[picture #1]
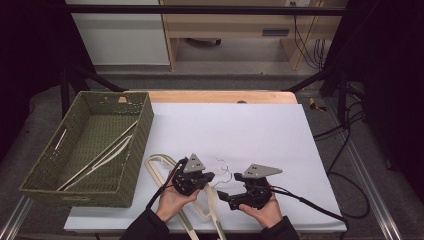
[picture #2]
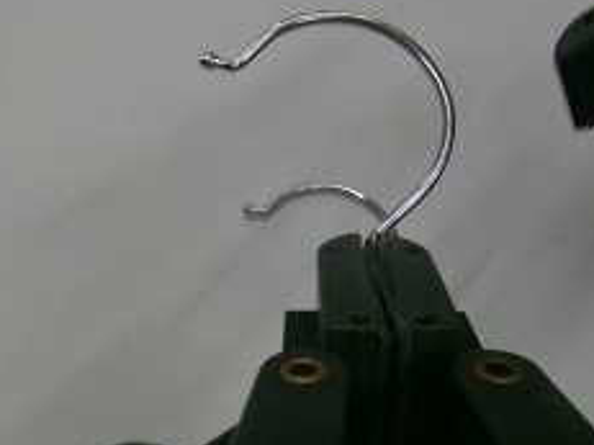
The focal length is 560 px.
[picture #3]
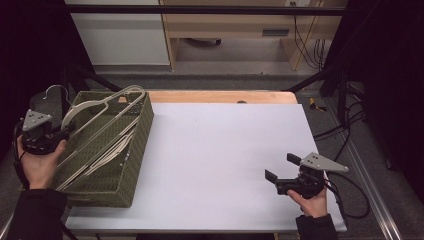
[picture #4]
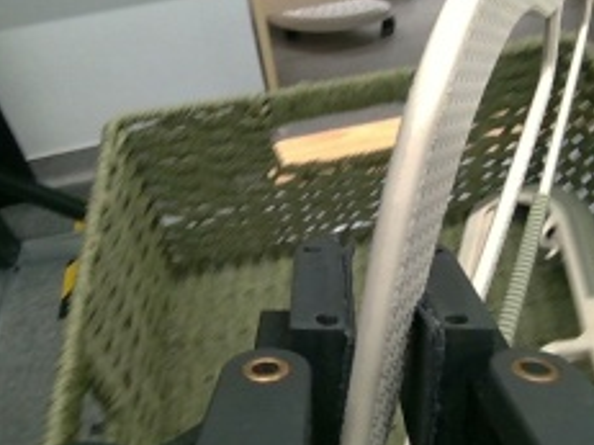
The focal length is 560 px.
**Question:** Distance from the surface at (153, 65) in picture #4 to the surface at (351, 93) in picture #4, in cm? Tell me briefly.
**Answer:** About 116.8 cm, straight-line.

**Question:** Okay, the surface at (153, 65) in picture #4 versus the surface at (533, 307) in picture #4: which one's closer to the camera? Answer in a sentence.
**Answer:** The surface at (533, 307) in picture #4 is nearer the lens.

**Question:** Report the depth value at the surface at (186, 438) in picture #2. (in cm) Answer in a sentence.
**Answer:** It's roughly 14.7 cm from the lens.

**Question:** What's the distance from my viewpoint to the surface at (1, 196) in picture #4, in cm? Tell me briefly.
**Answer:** 129.7 cm.

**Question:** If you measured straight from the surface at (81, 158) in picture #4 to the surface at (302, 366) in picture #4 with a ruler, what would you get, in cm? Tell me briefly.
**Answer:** About 153.3 cm apart.

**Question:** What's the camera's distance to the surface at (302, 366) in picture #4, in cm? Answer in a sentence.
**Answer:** I'd estimate 7.2 cm.

